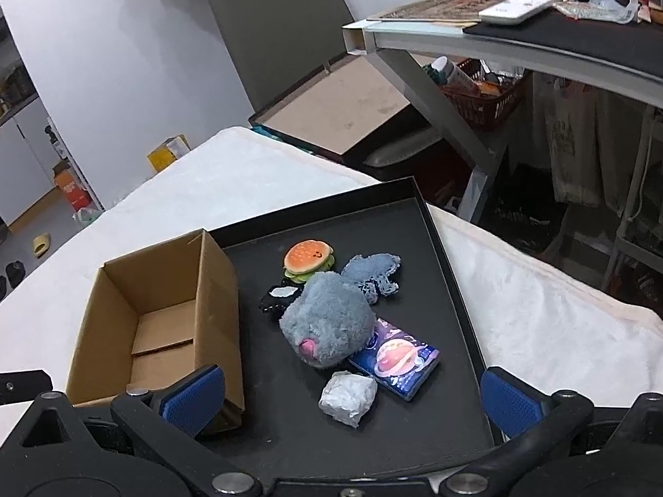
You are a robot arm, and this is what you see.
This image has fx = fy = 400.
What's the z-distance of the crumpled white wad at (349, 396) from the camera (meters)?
0.320 m
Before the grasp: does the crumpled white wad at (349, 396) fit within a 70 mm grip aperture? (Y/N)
Y
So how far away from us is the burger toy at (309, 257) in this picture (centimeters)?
43.7 cm
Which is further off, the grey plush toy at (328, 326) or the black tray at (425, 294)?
The black tray
